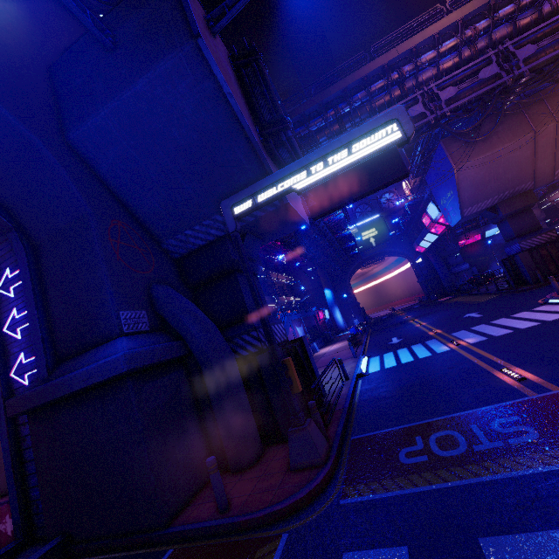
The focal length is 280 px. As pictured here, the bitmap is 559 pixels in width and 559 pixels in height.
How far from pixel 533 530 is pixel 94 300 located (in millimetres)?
9785

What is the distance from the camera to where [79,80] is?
8.32m

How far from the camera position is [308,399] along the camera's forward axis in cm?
1013

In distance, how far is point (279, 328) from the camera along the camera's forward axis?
39.1 ft

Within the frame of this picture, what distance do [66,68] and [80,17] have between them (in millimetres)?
2008

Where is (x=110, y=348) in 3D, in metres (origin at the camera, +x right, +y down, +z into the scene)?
(-4.41, 1.79, 7.29)

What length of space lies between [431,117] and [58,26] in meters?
21.8

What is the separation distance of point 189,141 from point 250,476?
31.1 ft

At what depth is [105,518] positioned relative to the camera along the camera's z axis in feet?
22.0

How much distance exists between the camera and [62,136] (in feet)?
27.3

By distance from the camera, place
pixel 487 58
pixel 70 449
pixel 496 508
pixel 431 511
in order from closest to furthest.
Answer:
pixel 496 508
pixel 431 511
pixel 70 449
pixel 487 58

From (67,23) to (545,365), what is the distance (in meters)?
19.9

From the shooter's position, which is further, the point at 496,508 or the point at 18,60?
the point at 18,60

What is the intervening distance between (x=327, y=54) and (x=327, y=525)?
3160 inches

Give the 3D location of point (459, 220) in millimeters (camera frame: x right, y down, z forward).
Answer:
(16738, -5471, 25938)

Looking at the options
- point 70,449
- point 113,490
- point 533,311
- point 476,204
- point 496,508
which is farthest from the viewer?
point 476,204

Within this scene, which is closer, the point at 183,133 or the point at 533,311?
the point at 183,133

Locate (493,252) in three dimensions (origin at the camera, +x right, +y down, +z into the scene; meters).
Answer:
(37.32, -4.66, 48.84)

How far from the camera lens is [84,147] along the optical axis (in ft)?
27.9

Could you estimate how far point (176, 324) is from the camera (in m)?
8.65

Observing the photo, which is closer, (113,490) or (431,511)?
(431,511)

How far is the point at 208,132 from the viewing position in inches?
325

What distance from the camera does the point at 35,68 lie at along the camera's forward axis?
8375 mm
